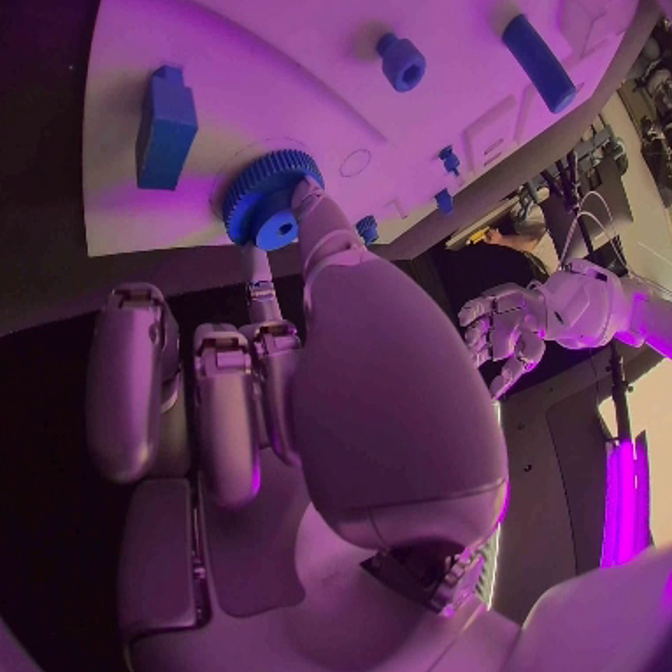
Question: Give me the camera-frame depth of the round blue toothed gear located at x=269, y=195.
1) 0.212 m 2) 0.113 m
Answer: 2

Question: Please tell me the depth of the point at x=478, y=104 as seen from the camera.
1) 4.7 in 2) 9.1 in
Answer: 1

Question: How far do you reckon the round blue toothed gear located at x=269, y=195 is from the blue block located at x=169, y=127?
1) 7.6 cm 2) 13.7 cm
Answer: 1

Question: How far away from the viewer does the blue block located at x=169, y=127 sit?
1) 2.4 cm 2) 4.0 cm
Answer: 2

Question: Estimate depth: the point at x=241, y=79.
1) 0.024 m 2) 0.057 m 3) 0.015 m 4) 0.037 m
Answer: 2

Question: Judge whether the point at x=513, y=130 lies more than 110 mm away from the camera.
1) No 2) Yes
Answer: 2

